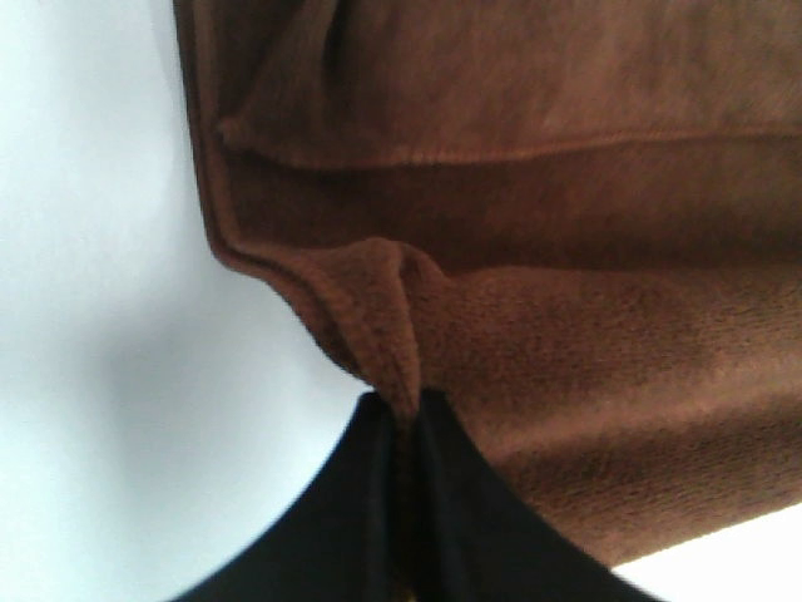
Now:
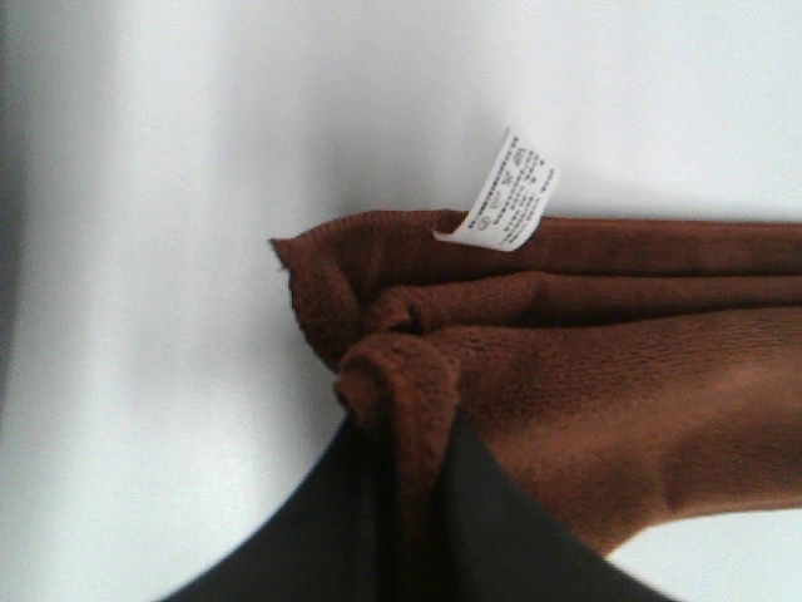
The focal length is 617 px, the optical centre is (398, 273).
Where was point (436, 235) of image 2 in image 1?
out of view
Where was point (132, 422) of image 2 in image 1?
out of view
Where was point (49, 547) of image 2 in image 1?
out of view
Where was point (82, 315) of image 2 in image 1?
out of view
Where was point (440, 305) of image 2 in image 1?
moved
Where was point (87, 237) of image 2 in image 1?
out of view
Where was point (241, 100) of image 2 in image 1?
out of view
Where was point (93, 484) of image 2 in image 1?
out of view
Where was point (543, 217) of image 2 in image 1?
out of view
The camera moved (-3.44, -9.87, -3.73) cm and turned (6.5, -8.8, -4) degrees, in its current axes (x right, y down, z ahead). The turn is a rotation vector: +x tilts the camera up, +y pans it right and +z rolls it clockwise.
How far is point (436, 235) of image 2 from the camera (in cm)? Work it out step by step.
Same point in image 1: out of view, so can't triangulate
Depth by eye ≈ 17.9 cm
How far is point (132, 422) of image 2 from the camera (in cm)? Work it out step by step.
Same point in image 1: out of view, so can't triangulate
Depth by eye ≈ 19.7 cm
